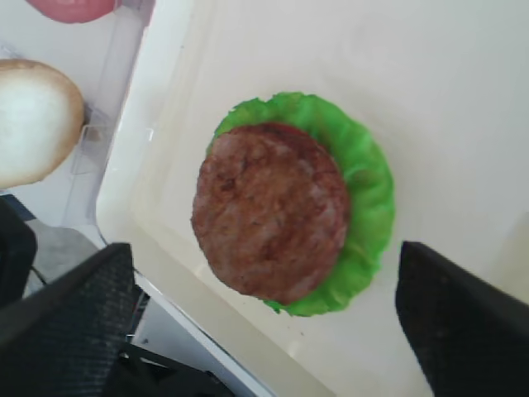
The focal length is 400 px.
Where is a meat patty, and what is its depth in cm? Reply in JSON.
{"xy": [270, 218], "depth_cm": 18.4}
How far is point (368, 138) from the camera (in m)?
0.193
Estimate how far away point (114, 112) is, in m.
0.288
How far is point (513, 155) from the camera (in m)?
0.182
